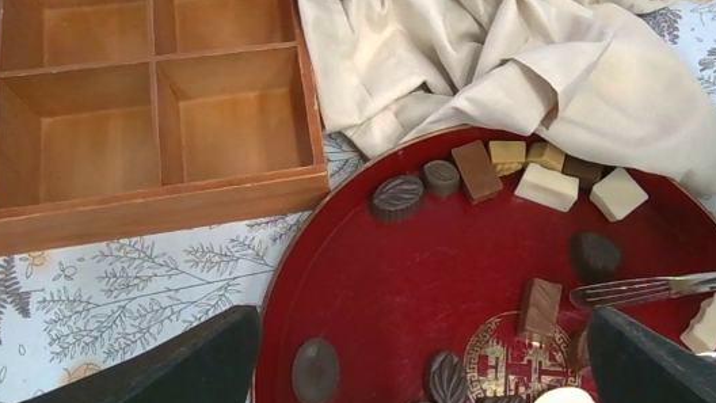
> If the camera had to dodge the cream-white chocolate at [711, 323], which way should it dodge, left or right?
left
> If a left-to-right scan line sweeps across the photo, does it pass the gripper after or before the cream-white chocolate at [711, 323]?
before
